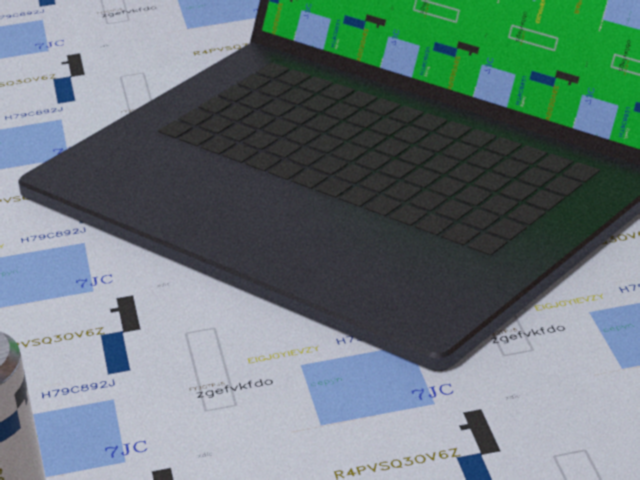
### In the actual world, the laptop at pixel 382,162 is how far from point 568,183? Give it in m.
0.116 m

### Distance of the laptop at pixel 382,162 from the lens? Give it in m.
1.158 m

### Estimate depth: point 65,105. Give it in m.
1.281 m

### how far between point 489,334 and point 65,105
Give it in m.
0.400 m

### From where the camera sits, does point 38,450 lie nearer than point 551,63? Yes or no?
Yes

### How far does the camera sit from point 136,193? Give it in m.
1.151 m

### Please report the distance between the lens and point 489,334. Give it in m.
1.015 m

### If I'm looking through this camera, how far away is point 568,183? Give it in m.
1.120 m

